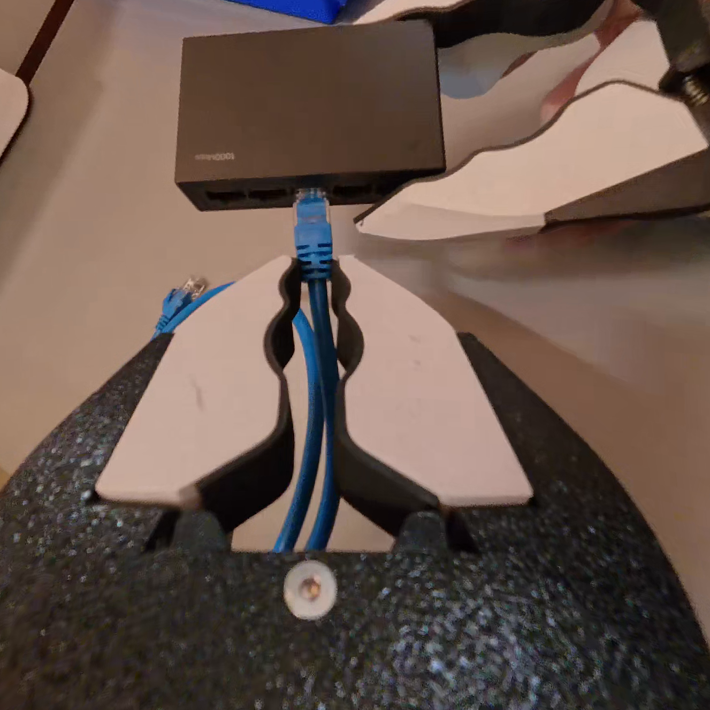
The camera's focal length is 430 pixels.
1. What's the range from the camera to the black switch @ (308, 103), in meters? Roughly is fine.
about 0.12m
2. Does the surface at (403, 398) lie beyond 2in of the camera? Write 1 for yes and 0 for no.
1
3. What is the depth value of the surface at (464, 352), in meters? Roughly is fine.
about 0.09m
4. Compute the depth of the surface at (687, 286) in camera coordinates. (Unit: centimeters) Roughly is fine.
about 21cm
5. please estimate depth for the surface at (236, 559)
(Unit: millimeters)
about 55mm
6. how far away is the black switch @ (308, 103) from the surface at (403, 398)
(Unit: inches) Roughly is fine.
about 4in
